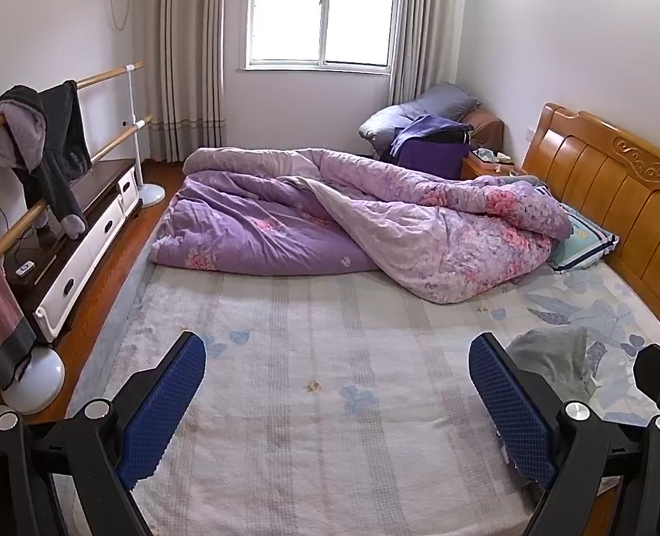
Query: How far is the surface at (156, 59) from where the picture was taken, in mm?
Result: about 2575 millimetres
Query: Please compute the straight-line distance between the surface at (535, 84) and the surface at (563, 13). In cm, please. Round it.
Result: about 58 centimetres
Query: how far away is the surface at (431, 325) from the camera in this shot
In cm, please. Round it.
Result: about 106 centimetres
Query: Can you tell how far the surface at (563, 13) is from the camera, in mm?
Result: about 1457 millimetres
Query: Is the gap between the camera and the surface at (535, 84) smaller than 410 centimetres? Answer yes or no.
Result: yes
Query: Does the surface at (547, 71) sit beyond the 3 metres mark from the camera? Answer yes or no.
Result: no
